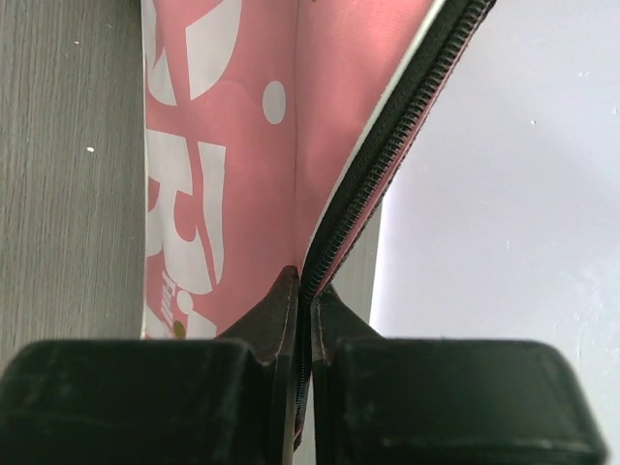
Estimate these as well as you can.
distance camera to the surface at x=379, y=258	71.9 centimeters
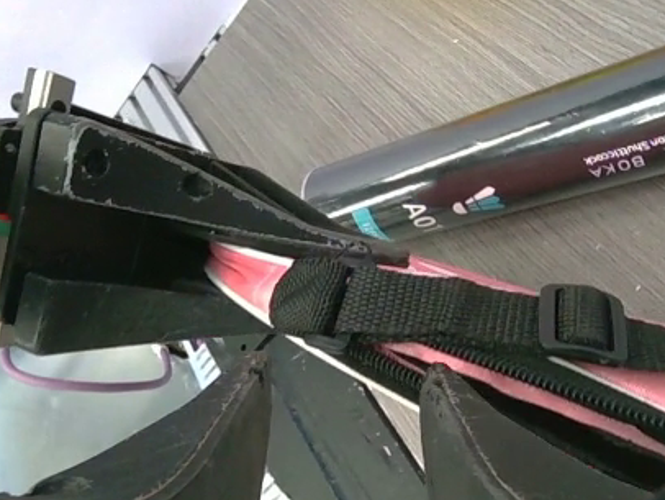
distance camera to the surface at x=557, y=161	34.9 centimeters
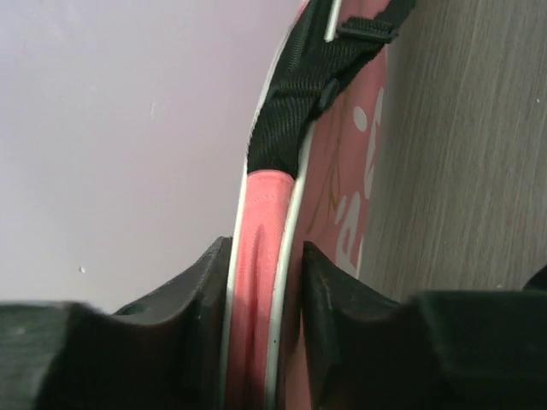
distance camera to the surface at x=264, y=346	8.4 centimeters
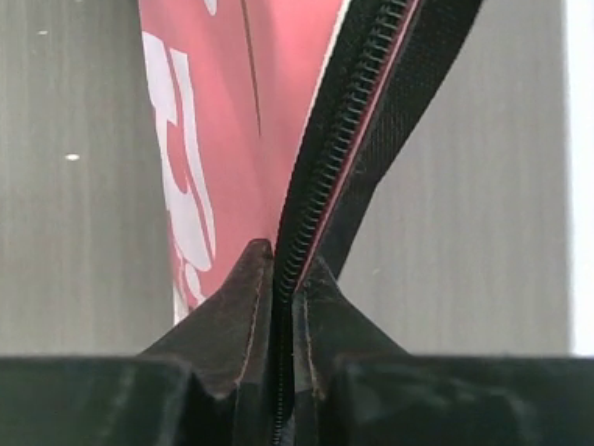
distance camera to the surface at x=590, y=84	65.0 centimeters
